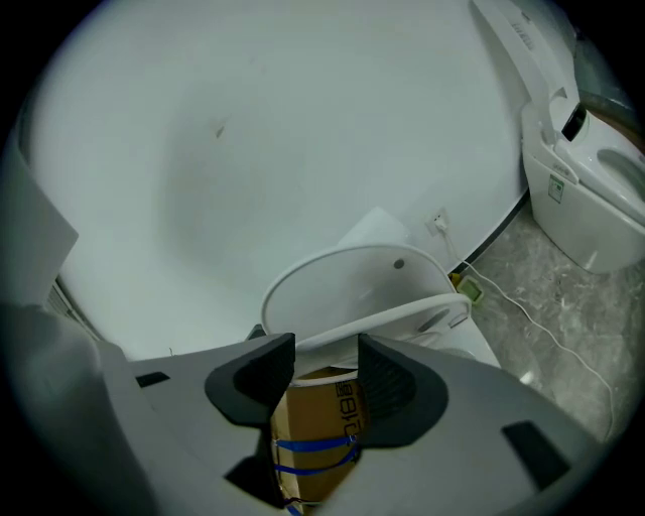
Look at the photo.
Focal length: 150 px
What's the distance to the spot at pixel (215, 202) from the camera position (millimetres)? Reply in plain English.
The spot at pixel (215, 202) is at a depth of 313 millimetres.
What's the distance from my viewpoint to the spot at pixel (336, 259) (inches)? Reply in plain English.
The spot at pixel (336, 259) appears at a camera distance of 7.4 inches.
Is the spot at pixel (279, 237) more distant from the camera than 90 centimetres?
Nope.
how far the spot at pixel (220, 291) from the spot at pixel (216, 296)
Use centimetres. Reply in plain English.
The distance from the spot at pixel (220, 291) to the spot at pixel (216, 296) is 4.3 centimetres.
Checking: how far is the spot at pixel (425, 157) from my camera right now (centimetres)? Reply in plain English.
The z-distance from the camera to the spot at pixel (425, 157) is 31.1 centimetres.
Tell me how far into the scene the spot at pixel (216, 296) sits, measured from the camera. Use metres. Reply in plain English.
Seen from the camera, the spot at pixel (216, 296) lies at a depth of 0.508 metres.
